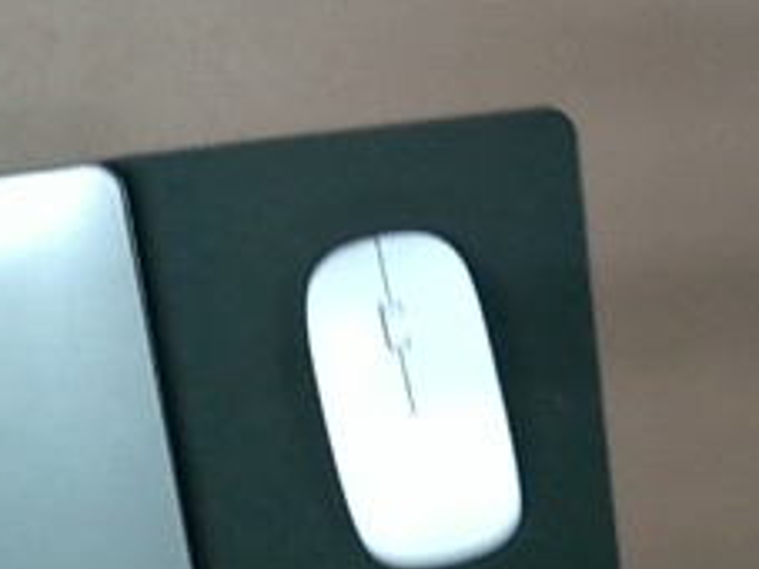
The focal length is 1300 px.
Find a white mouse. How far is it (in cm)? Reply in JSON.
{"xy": [399, 346], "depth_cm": 42.6}
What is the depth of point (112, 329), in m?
0.42
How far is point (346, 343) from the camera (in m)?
0.43
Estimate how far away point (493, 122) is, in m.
0.43
